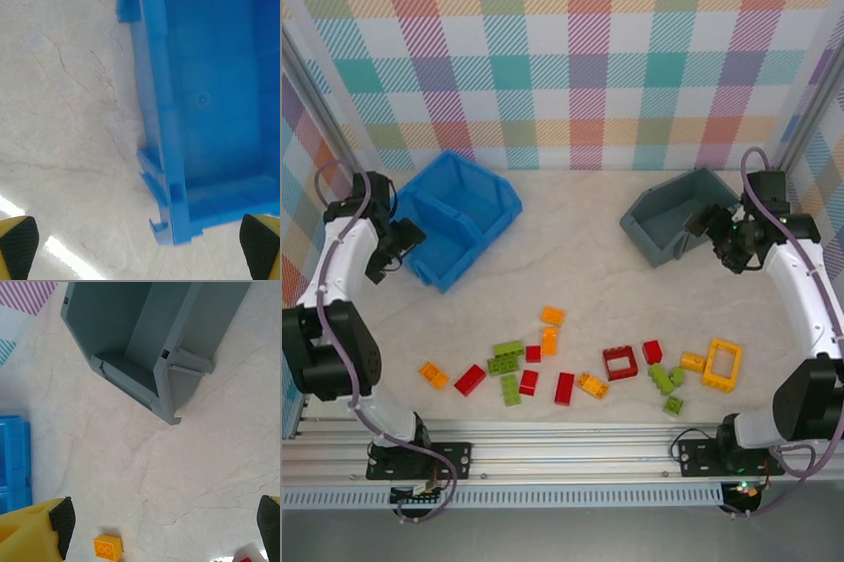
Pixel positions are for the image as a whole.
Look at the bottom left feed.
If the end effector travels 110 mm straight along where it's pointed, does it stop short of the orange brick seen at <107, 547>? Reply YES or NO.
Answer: YES
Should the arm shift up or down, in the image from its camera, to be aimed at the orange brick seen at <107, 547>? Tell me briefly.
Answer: Down, in the camera frame.
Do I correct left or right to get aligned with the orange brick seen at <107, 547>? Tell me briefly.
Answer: Left.
